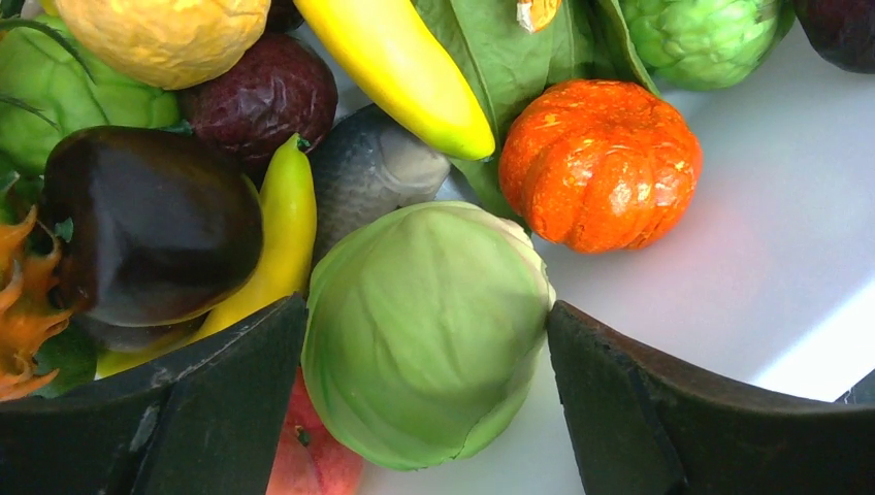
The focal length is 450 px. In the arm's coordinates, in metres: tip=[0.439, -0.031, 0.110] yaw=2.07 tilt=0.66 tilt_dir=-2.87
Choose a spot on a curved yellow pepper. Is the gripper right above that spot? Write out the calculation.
Curved yellow pepper: pixel (281, 275)
Where the gripper would land: (423, 307)
Offset right in the picture: about -0.052 m
Offset up in the picture: about 0.003 m
Picture right, in the arm's axes = (cos(yaw), sin(yaw)) = (cos(2.07), sin(2.07)) = (-0.479, 0.878)
Picture up, in the arm's axes = (-sin(yaw), cos(yaw)) = (-0.878, -0.479)
Move = offset right * picture right + offset up * picture up = -0.052 * (-0.479, 0.878) + 0.003 * (-0.878, -0.479) = (0.022, -0.047) m
Goal = tip + move = (0.439, -0.031) + (0.022, -0.047) = (0.461, -0.078) m
Length of the move = sqrt(0.022^2 + (-0.047)^2) = 0.052 m
Lined up (within 0.02 m)? 0.052 >= 0.02, so no
